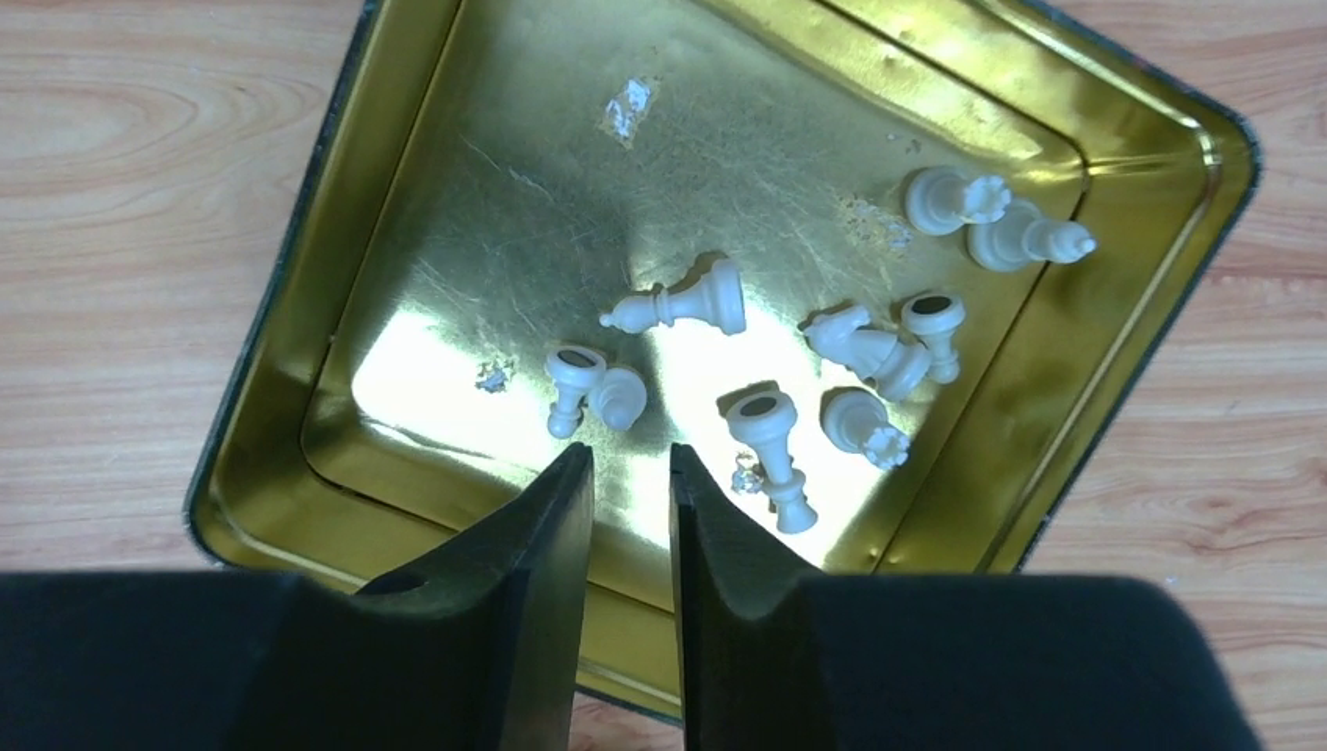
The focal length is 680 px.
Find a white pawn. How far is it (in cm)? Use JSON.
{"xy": [762, 415], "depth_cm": 17.5}
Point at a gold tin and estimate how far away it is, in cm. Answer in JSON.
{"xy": [573, 141], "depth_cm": 17.2}
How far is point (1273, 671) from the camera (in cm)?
22.6
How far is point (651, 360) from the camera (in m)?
0.18
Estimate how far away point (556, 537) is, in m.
0.10
